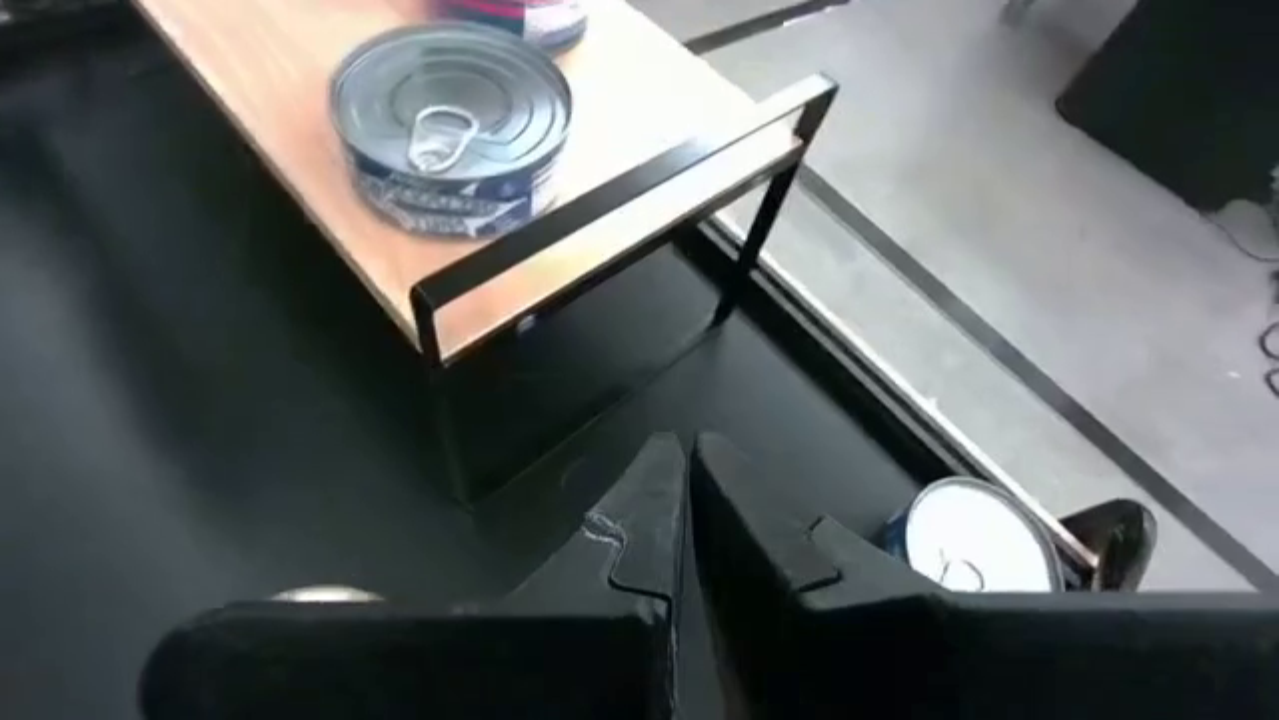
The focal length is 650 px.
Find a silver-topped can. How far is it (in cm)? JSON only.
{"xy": [450, 99], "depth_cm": 23.2}
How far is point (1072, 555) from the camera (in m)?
0.349
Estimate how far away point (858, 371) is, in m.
0.405
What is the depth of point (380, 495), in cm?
32.9
